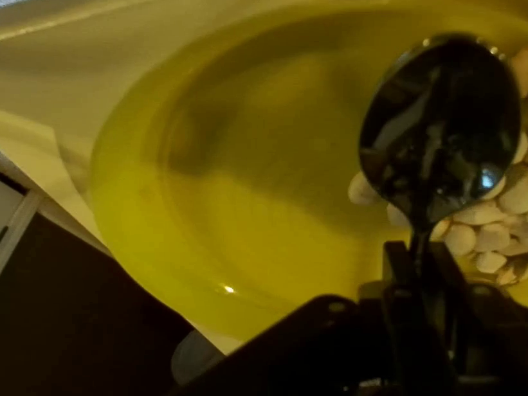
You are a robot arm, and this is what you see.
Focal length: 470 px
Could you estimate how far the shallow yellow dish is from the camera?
19.0 centimeters.
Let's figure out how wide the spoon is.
4.8 centimeters.
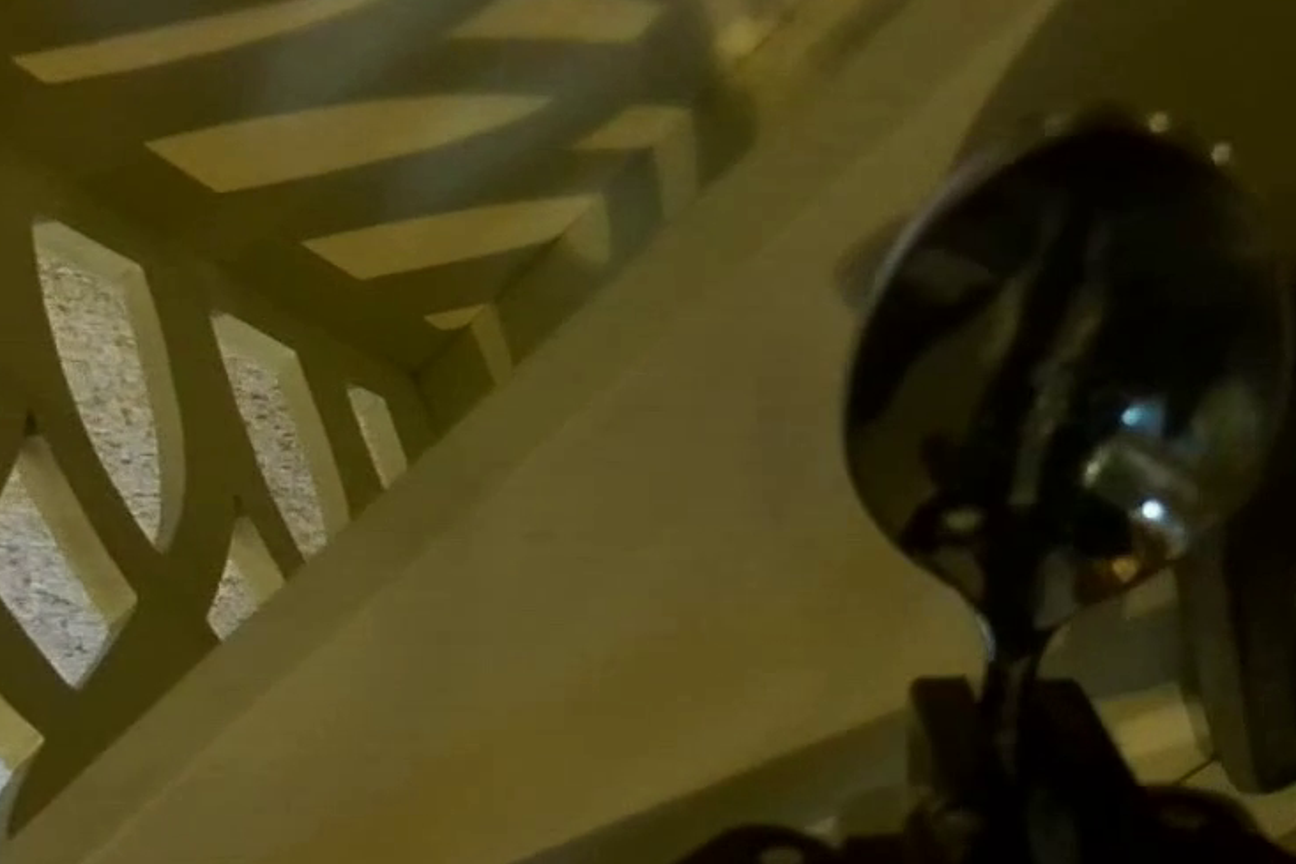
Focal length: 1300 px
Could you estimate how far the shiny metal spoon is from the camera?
12.7 centimeters.
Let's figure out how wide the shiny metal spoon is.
4.8 centimeters.
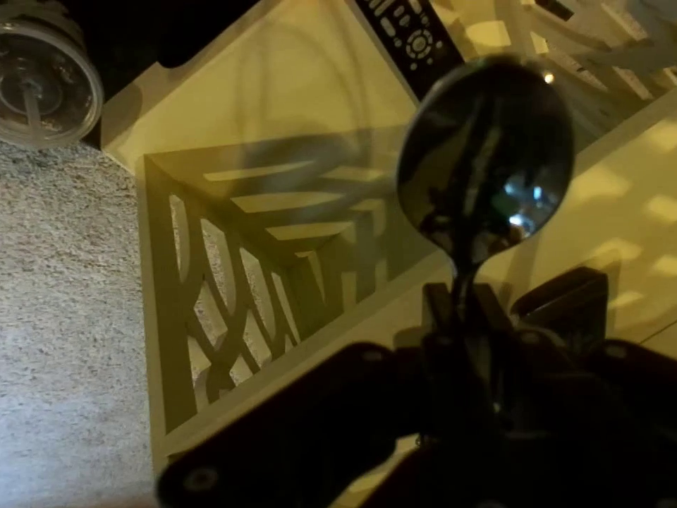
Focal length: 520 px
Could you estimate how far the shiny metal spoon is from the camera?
12.9 centimeters.
